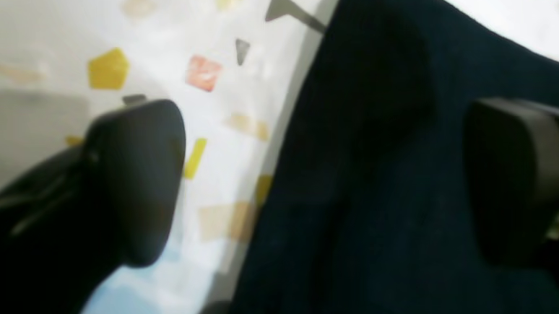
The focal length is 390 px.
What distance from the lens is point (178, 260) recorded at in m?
0.128

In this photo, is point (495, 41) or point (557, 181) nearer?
point (557, 181)

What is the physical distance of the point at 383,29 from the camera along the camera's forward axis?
121 millimetres

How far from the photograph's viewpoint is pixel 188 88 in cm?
12.2

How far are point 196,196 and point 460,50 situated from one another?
0.326 feet

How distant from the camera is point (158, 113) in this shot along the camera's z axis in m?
0.092

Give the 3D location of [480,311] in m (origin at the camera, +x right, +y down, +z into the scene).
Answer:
(0.075, 0.058, 0.138)

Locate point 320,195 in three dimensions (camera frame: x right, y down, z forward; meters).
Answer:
(0.014, 0.012, 0.127)

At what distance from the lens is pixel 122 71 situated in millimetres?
119

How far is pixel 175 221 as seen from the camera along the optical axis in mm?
127

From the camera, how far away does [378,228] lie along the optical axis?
13.1 cm

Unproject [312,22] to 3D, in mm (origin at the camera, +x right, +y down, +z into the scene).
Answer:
(11, -43, 123)

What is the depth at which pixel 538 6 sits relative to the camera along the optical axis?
12.8 cm

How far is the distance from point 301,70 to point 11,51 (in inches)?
3.10

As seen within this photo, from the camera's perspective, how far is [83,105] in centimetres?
11.9

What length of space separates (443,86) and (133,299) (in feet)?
0.395

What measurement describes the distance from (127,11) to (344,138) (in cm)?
7.3

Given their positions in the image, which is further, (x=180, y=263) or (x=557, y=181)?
(x=180, y=263)

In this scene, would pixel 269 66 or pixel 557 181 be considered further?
pixel 269 66

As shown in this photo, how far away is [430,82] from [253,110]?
0.194 ft

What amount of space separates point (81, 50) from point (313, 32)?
2.62 inches
